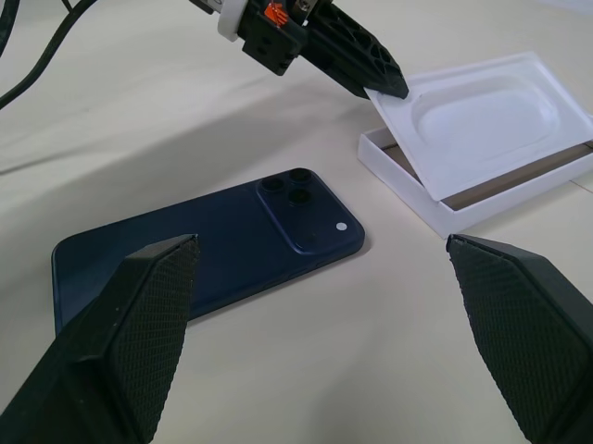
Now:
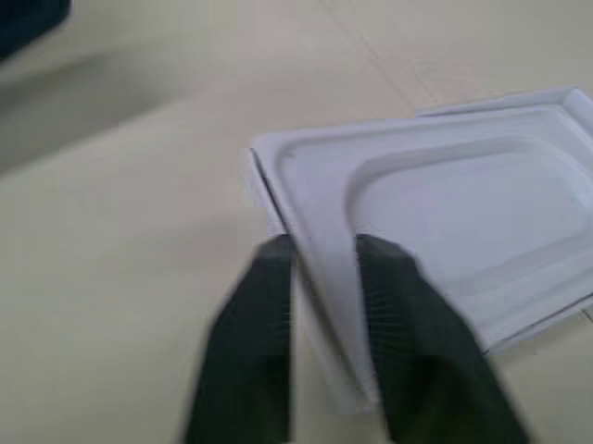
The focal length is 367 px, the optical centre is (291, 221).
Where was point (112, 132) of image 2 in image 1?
[288, 150]
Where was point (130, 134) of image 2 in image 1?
[298, 149]
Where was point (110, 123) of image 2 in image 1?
[285, 146]
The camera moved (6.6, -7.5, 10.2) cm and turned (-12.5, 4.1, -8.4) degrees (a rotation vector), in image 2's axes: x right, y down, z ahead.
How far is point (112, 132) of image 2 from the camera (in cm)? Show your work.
In image 1: (288, 150)
Lens distortion: small
Corrected for the turn = (288, 150) rotated by (12.5, -4.1, 8.4) degrees = (278, 60)
Disparity in x = 278 - 112 = 166 px
Pixels from centre = 278 - 291 = -13 px
Depth = (focal length * move right - pixels from centre * move ahead) / disparity = (367 * 6.6 - (-13) * 10.2) / 166 = (2422.2 - (-132.6)) / 166 = 2554.8 / 166 = 15.4 cm
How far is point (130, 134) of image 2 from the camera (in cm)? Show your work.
In image 1: (298, 149)
Lens distortion: small
Corrected for the turn = (298, 149) rotated by (12.5, -4.1, 8.4) degrees = (289, 61)
Disparity in x = 289 - 130 = 159 px
Pixels from centre = 289 - 291 = -2 px
Depth = (focal length * move right - pixels from centre * move ahead) / disparity = (367 * 6.6 - (-2) * 10.2) / 159 = (2422.2 - (-20.4)) / 159 = 2442.6 / 159 = 15.4 cm
